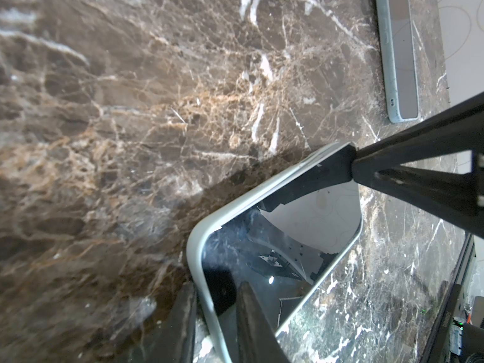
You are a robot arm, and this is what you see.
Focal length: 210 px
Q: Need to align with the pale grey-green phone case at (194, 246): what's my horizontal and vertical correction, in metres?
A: Shift 0.008 metres left and 0.022 metres up.
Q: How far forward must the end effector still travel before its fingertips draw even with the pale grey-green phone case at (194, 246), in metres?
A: 0.006 metres in the pointing direction.
